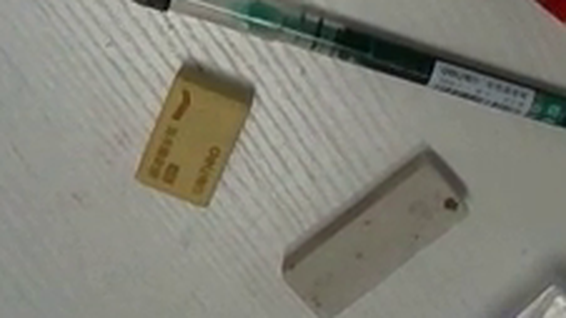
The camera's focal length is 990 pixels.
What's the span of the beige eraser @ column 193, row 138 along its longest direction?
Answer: close to 1.4 in
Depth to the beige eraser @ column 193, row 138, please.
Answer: Its depth is about 10.5 in.
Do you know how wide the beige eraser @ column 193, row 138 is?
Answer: Looks like 0.9 in.
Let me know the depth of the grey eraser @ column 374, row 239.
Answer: Roughly 11.1 in from the viewpoint.
